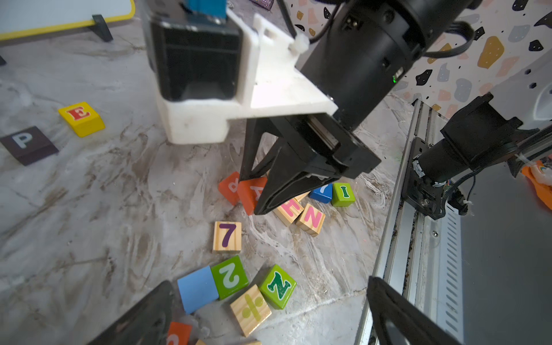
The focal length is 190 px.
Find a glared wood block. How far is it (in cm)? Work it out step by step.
Position in the image: (227, 236)
Edge pixels: (213, 236), (241, 237)
Apparent span = √((241 - 213)² + (237 - 236)²) = 28 px
Actual span ≈ 2.9 cm
Distance = focal length · actual span / apparent span = 190 · 2.9 / 28 = 19.7 cm
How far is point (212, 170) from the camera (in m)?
0.26
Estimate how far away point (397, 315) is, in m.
0.07
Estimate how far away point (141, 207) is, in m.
0.21
